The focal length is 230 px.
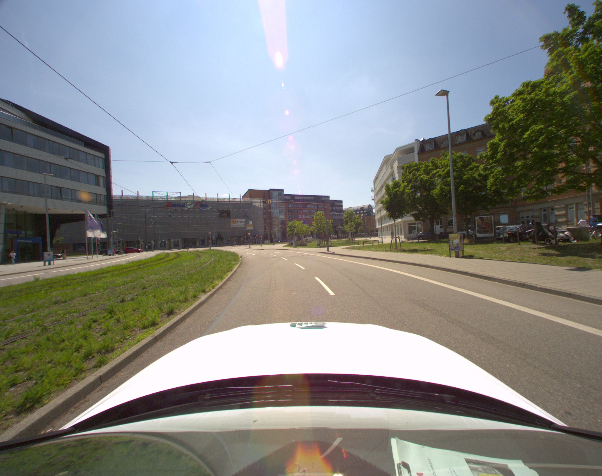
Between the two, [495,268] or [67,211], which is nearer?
[495,268]

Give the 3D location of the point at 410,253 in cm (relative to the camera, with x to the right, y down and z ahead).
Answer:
(736, 118, 1577)

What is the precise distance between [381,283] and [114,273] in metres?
14.8

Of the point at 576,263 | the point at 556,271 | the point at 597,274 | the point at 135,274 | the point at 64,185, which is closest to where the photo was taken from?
the point at 597,274

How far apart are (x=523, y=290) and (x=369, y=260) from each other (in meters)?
9.33

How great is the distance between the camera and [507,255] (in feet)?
36.3

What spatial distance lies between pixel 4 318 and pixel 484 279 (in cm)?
1253

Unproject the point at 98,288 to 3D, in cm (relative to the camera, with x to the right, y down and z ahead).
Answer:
(-745, 183, 813)

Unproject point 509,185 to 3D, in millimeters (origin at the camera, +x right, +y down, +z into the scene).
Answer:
(12547, -3127, 13857)

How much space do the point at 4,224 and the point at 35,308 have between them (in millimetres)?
44226

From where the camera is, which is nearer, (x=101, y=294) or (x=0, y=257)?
(x=101, y=294)

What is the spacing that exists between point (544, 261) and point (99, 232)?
44.7 m

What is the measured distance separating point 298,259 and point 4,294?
49.3ft

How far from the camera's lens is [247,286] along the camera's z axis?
7808mm

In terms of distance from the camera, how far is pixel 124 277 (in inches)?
437

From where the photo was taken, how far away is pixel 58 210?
37.8m

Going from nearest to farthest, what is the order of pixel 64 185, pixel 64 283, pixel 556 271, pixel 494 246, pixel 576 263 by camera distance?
pixel 556 271 < pixel 576 263 < pixel 64 283 < pixel 494 246 < pixel 64 185

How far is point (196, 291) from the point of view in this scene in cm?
684

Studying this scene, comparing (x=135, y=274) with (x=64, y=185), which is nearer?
(x=135, y=274)

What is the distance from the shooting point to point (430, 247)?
68.1 feet

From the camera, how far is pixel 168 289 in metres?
7.09

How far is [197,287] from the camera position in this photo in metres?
6.39

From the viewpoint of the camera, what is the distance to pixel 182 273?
453 inches
